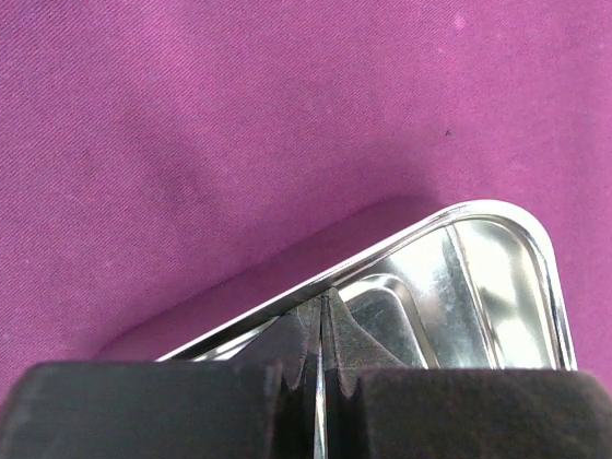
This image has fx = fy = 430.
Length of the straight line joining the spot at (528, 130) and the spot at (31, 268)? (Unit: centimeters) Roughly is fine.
17 centimetres

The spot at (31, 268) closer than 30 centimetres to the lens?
Yes

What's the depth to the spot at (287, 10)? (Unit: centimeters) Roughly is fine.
13 centimetres

